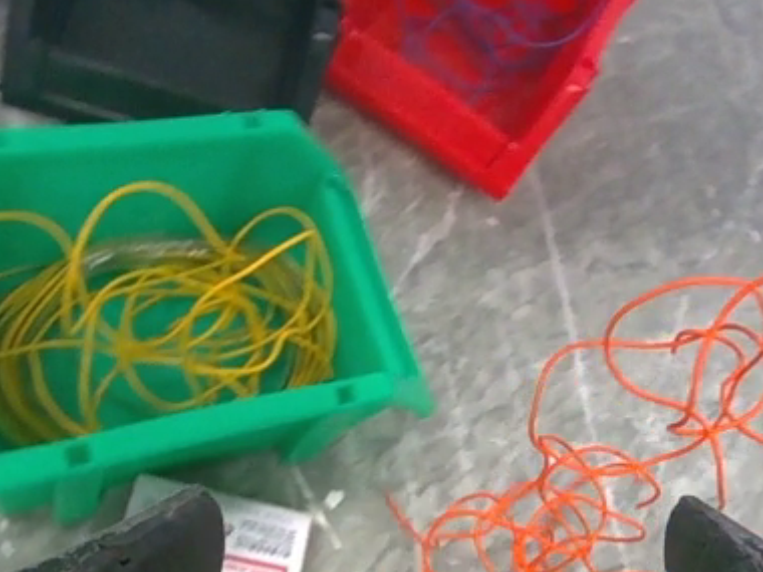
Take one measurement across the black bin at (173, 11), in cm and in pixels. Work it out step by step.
True span ≈ 12.5 cm
Edges: (9, 20), (336, 20)
Span in the image = 336 − 9 = 327 px
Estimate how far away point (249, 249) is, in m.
0.377
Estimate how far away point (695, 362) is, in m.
0.485
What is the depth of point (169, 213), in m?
0.353
